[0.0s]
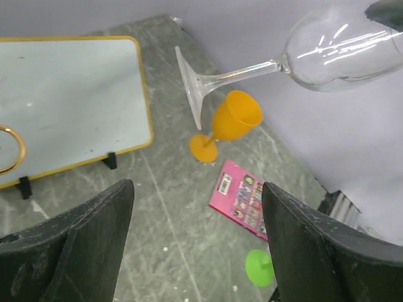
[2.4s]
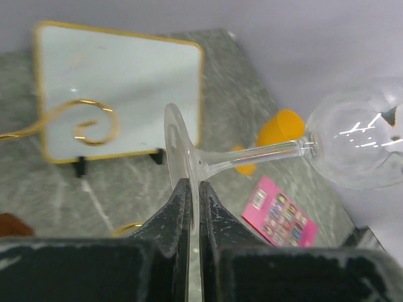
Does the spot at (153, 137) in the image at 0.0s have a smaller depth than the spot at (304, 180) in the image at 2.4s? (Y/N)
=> Y
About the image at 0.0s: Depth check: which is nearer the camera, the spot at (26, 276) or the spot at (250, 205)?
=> spot at (26, 276)
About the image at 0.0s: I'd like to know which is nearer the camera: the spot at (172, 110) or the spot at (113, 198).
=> spot at (113, 198)
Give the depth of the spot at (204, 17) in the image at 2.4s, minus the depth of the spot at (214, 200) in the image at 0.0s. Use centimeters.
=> 14.5
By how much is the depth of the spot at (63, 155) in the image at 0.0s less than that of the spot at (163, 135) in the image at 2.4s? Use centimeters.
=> 8.2
